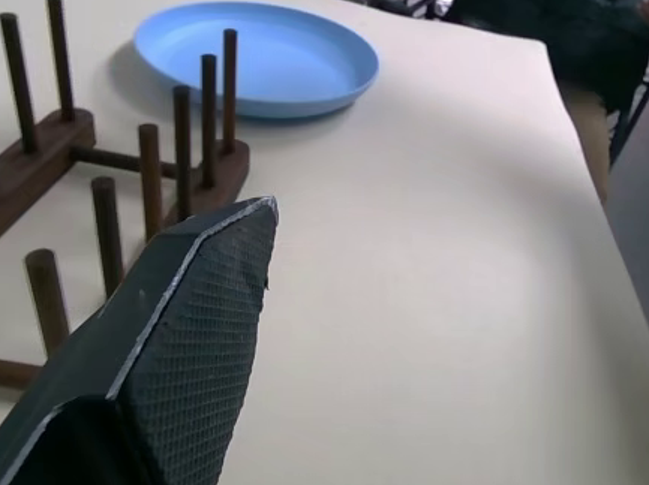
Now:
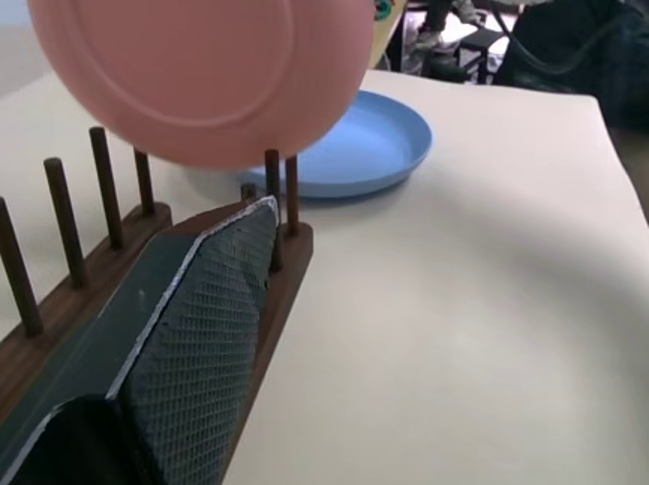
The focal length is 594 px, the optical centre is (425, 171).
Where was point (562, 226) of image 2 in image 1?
[505, 165]
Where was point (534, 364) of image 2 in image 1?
[469, 295]
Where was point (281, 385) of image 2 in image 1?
hidden
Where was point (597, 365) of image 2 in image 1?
[530, 299]
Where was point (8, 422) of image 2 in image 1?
on the gripper
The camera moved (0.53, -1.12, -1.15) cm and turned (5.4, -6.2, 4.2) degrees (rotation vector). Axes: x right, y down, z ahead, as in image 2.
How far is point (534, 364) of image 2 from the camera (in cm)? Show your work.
Match in image 1: (469, 295)
Lens distortion: small
Corrected for the turn = (469, 295) rotated by (-5.4, 6.2, -4.2) degrees = (548, 351)
Shift in x = 548 - 534 = 14 px
Pixels from centre = 548 - 425 = 123 px
Depth = (focal length * move right - pixels from centre * move ahead) / shift = (594 * 0.53 - 123 * (-1.15)) / 14 = (314.82 - (-141.45)) / 14 = 456.27 / 14 = 32.6 cm
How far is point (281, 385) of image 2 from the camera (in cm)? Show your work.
Match in image 1: hidden, so can't triangulate
Estimated depth ≈ 29.5 cm
